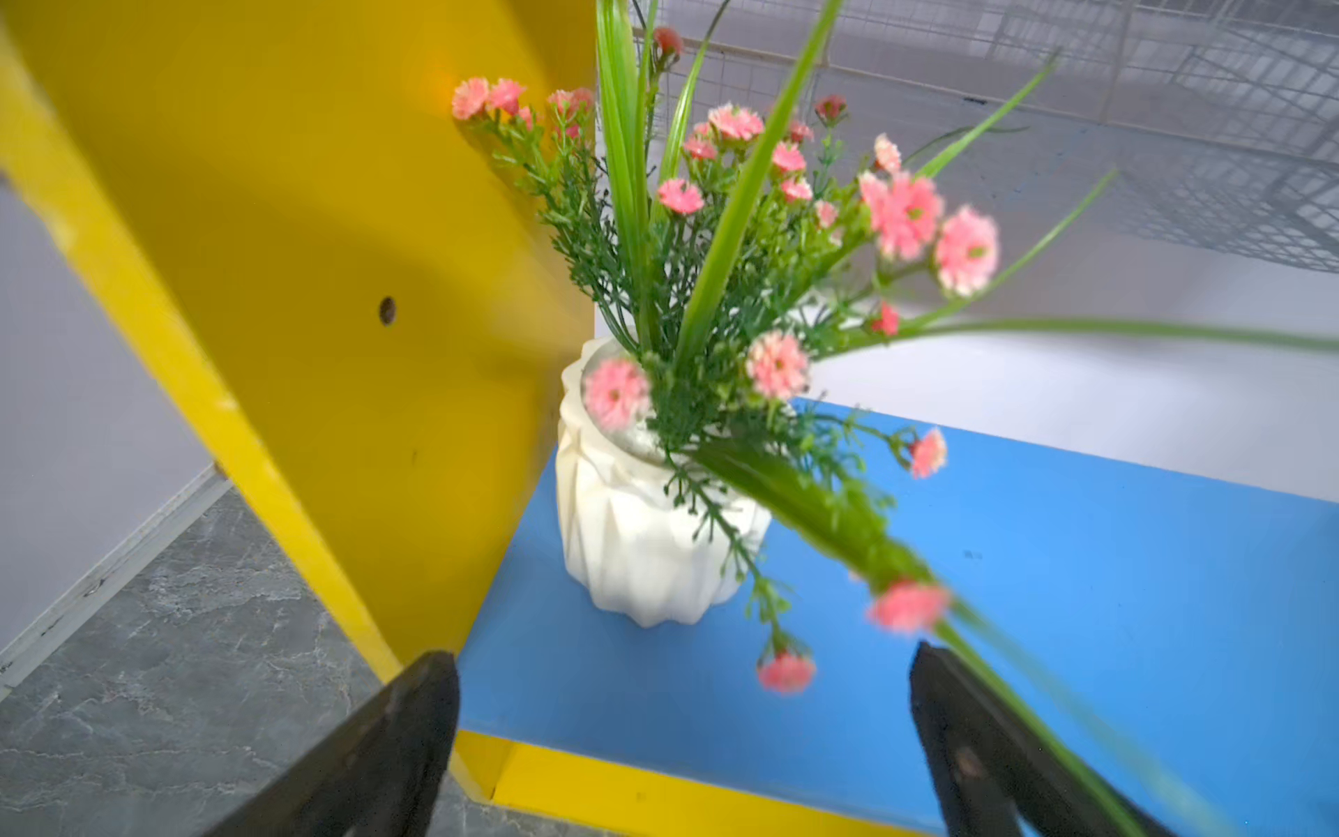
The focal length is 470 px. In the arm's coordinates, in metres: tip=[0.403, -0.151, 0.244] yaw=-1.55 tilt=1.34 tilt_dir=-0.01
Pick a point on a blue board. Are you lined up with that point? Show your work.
Blue board: pixel (1160, 579)
Where the gripper would land if it went straight down: (636, 799)
Offset right in the picture ≈ 0.257 m
Offset up in the picture ≈ 0.089 m
Picture right, in the arm's axes = (cos(yaw), sin(yaw)) = (cos(-1.55), sin(-1.55)) = (0.021, -1.000)
Picture up, in the arm's axes = (-sin(yaw), cos(yaw)) = (1.000, 0.021)
Move = offset right * picture right + offset up * picture up = 0.257 * (0.021, -1.000) + 0.089 * (1.000, 0.021) = (0.094, -0.255) m
New position = tip + move = (0.403, -0.151) + (0.094, -0.255) = (0.497, -0.406) m
Distance to move = sqrt(0.094^2 + (-0.255)^2) = 0.272 m
Lined up (within 0.02 m)? 0.272 >= 0.02, so no
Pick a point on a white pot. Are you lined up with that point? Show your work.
White pot: pixel (653, 573)
Where the gripper would land if it went straight down: (636, 799)
Offset right in the picture ≈ -0.002 m
Offset up in the picture ≈ 0.050 m
Picture right, in the arm's axes = (cos(yaw), sin(yaw)) = (cos(-1.55), sin(-1.55)) = (0.021, -1.000)
Picture up, in the arm's axes = (-sin(yaw), cos(yaw)) = (1.000, 0.021)
Move = offset right * picture right + offset up * picture up = -0.002 * (0.021, -1.000) + 0.050 * (1.000, 0.021) = (0.050, 0.003) m
New position = tip + move = (0.403, -0.151) + (0.050, 0.003) = (0.453, -0.148) m
Distance to move = sqrt(0.050^2 + 0.003^2) = 0.050 m
Lined up (within 0.02 m)? 0.050 >= 0.02, so no
